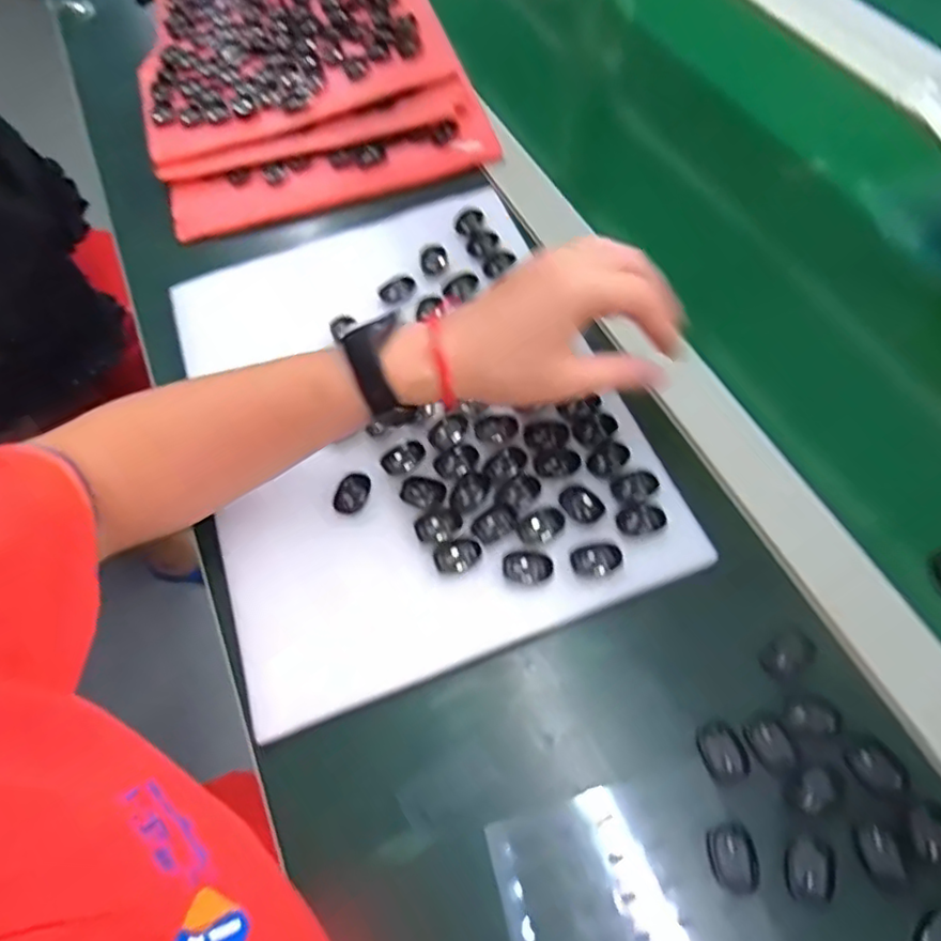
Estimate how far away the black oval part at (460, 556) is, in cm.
38.0
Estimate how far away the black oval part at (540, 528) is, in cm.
38.3
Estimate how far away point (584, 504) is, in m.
0.386
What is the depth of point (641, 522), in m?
0.378
